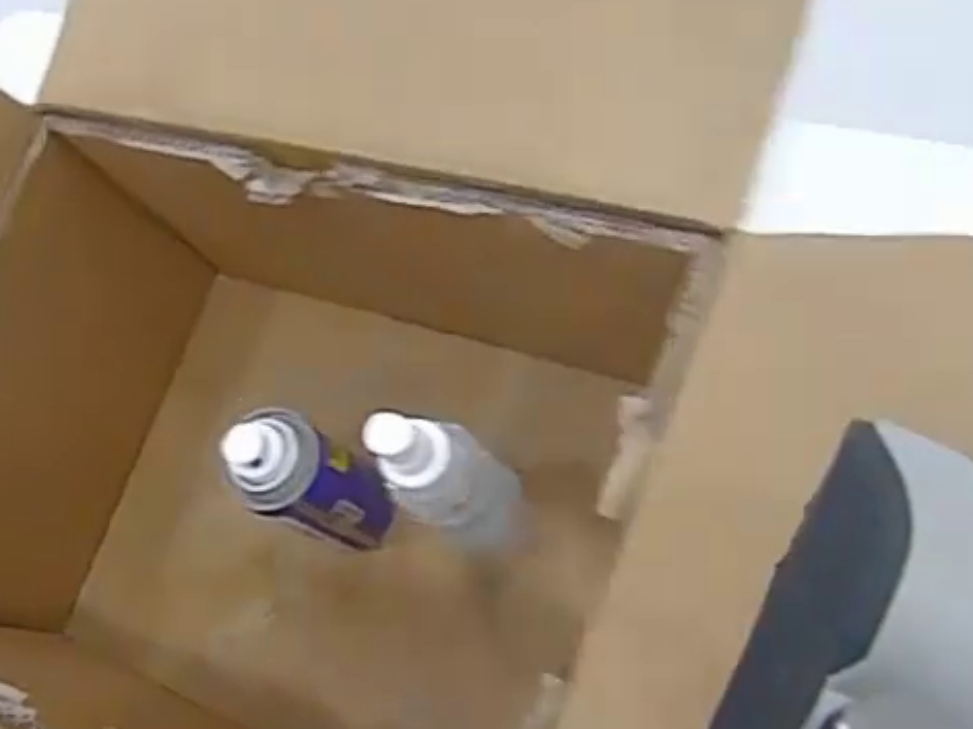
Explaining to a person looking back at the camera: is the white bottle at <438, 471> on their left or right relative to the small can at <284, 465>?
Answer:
Left.
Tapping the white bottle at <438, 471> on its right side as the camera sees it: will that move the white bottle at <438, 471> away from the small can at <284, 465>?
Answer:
No.
